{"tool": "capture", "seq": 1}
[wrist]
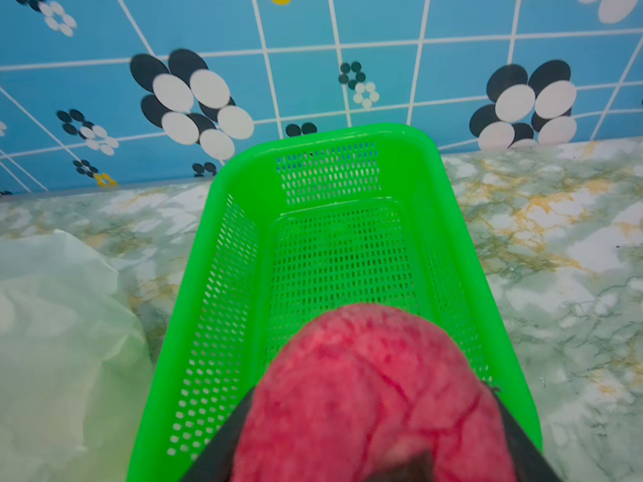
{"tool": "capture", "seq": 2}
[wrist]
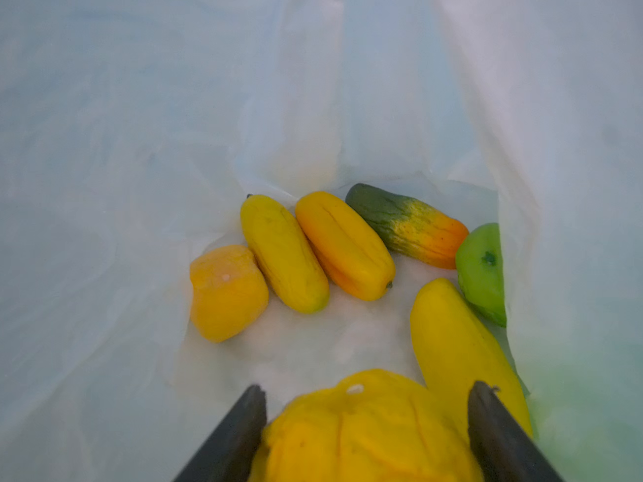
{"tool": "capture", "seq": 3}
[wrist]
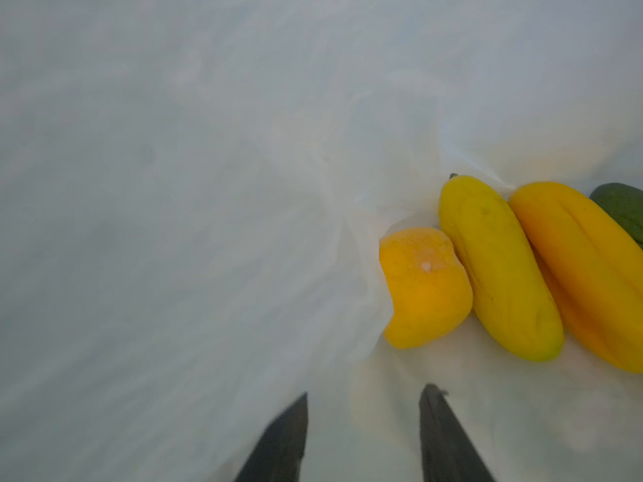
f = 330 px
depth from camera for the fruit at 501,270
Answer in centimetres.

Approximately 18.0 cm.

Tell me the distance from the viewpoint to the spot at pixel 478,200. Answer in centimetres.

Approximately 20.0 cm.

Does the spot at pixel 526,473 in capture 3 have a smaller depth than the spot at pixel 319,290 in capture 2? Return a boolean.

True

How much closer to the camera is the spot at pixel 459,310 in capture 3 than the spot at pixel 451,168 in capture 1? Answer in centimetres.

27.5 cm.

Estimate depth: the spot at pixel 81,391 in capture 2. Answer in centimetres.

Approximately 30.0 cm.

